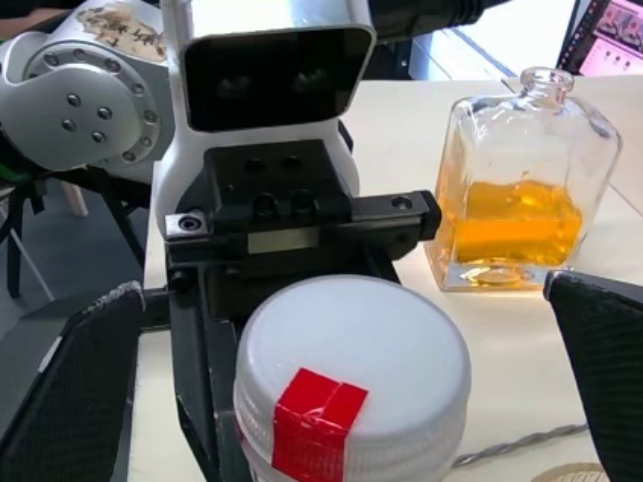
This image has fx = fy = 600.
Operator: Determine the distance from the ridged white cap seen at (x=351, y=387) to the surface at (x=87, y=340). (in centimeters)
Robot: ~3.5 centimetres
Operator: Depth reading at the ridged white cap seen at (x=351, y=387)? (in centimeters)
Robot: ~8.1 centimetres
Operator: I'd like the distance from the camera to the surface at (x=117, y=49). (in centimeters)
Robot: ~22.3 centimetres
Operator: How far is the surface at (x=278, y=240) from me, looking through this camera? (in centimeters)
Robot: ~15.5 centimetres
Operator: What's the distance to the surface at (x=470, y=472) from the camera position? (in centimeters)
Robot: ~29.3 centimetres
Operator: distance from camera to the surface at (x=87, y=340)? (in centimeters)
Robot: ~7.7 centimetres
